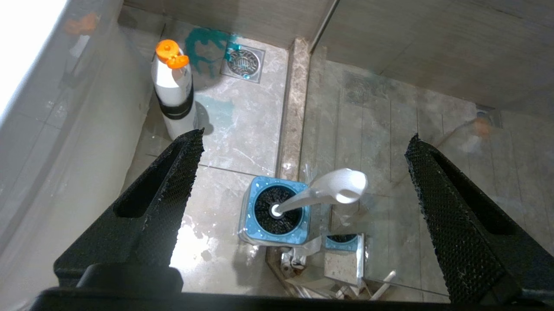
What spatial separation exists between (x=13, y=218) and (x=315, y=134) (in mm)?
526

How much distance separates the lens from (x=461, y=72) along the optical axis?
74.1 cm

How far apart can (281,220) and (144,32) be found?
22.10 inches

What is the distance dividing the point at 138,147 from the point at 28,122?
39.4cm

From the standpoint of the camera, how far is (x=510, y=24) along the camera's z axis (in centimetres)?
59.1

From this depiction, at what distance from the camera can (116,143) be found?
48.4 cm

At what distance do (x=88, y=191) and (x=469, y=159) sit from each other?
91.4cm

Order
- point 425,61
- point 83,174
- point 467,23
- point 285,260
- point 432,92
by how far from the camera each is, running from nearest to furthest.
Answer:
point 83,174 → point 285,260 → point 467,23 → point 425,61 → point 432,92

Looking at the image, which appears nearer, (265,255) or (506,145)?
(265,255)

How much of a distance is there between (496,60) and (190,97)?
2.442ft

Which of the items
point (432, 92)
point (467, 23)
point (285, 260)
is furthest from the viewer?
point (432, 92)

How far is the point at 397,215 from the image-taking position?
26.36 inches

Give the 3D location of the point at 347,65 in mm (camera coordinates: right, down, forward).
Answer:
(195, -254, 767)

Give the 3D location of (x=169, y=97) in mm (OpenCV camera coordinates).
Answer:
(-168, -92, 432)

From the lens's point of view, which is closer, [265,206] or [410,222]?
[265,206]

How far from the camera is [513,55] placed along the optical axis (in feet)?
2.204

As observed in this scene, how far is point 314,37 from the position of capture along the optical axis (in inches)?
26.84

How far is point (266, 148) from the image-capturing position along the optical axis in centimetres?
66.4

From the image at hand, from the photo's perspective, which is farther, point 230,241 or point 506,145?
point 506,145

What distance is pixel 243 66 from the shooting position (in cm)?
71.3

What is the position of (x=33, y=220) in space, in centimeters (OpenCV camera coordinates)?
(-24.4, 6.4, 27.6)

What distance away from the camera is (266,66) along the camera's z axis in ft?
2.400

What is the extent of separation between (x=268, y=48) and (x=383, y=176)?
451 millimetres
